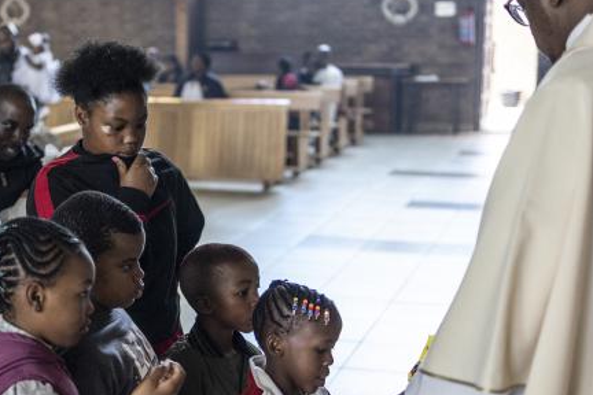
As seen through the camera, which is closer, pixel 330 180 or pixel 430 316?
pixel 430 316

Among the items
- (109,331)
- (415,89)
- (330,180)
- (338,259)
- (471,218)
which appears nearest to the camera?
(109,331)

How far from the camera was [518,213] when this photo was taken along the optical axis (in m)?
1.79

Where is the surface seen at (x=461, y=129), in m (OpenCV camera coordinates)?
(2.63, -1.08, 17.66)

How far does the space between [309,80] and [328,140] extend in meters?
1.45

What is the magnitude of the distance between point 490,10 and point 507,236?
16.4 meters

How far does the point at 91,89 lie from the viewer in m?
2.65

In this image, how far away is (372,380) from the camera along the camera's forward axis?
514 centimetres

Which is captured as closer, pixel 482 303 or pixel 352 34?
pixel 482 303

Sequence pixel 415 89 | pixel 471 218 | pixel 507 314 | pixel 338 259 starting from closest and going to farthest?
pixel 507 314
pixel 338 259
pixel 471 218
pixel 415 89

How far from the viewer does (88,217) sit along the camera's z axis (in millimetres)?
2137

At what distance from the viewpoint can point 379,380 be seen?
5.14 metres

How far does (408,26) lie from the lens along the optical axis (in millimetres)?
17748

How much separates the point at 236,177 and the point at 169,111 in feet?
3.48

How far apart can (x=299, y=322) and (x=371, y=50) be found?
16.2 metres

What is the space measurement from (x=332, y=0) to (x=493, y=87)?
630cm

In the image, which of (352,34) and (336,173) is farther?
(352,34)

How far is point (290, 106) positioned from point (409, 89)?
5.41 meters

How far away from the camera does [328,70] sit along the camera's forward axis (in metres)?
15.1

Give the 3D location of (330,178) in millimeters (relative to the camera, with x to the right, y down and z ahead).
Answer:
(368, -202, 12106)

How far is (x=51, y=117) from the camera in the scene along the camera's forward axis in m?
11.3

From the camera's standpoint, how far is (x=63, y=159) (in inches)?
106

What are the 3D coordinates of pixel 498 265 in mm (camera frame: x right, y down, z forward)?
(328, 110, 1789)
